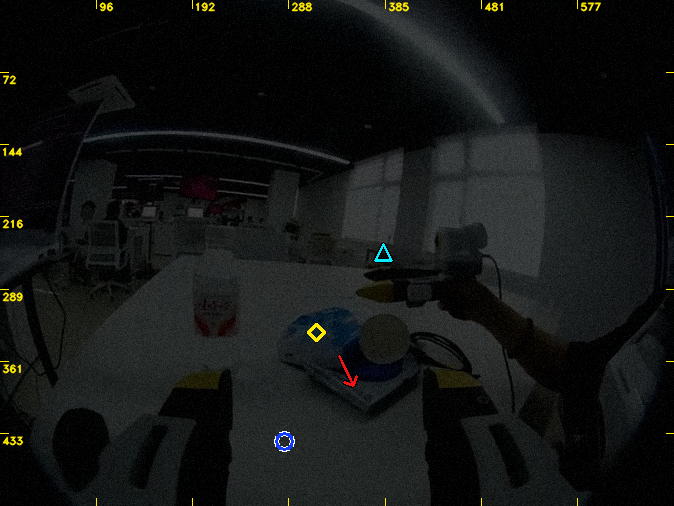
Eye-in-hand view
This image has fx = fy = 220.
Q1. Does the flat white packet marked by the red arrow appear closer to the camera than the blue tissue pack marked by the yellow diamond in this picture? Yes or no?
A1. yes

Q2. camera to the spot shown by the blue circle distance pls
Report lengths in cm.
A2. 15.7 centimetres

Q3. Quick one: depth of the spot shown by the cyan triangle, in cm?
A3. 336.5 centimetres

